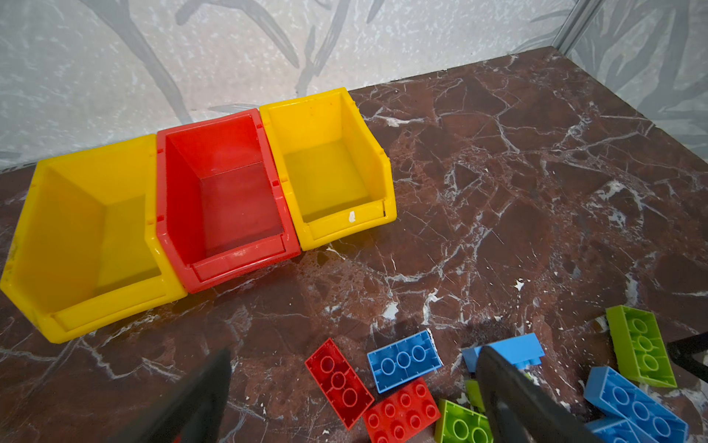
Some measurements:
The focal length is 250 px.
Ignoring sideways offset, the lime green lego near <642, 359> is ahead of the fingertips along the approach axis by 9.4 centimeters.
Measured sideways from the fingers, the position of the red container near <225, 222> is 16.3 centimeters left.
The left/right gap between the gripper fingers and the lime green lego near <642, 359> measures 28.4 centimeters right.
The gap between the jaw tips and the blue brick near <399, 362> is about 17.0 centimeters.
To be level with the red container near <225, 222>, the gripper must still advance 23.1 centimeters.
